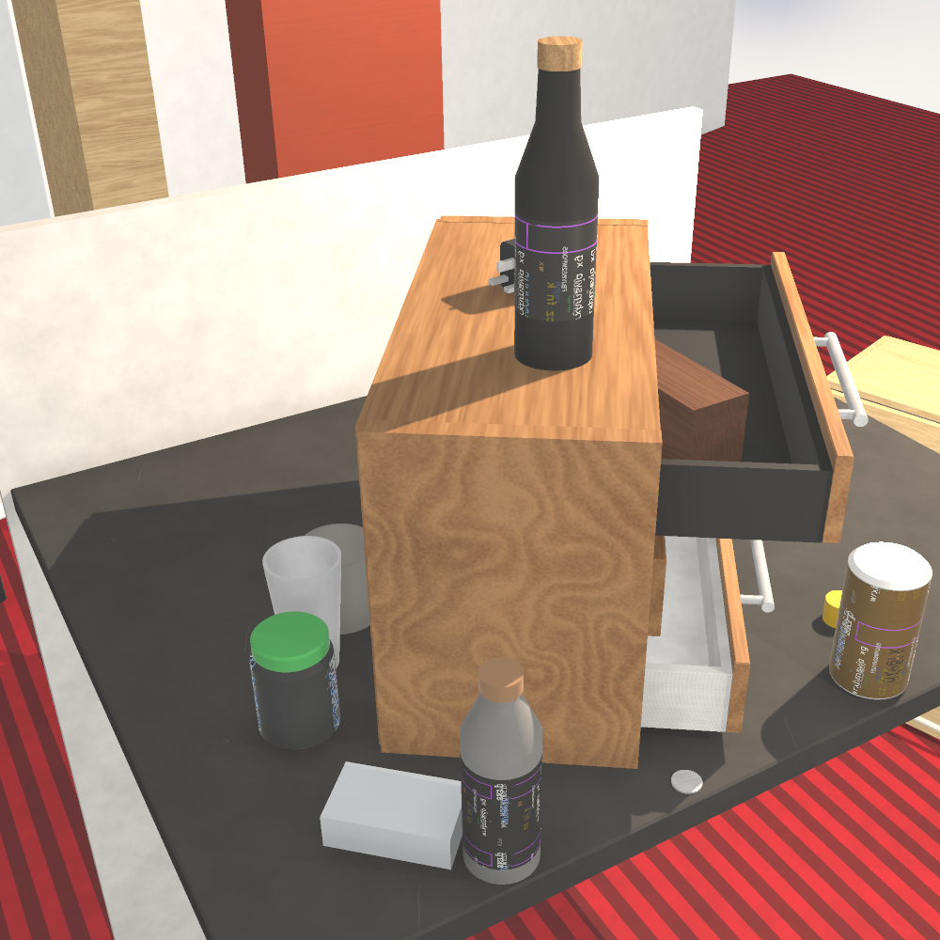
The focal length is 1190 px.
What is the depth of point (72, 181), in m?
2.491
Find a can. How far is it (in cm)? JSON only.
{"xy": [879, 619], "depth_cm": 96.4}
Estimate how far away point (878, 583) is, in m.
0.951
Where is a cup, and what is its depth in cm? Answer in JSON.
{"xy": [309, 590], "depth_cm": 98.6}
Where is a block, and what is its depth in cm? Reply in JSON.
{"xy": [394, 815], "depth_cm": 86.8}
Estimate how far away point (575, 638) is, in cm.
88.5
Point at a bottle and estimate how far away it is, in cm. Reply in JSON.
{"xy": [556, 220], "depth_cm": 83.2}
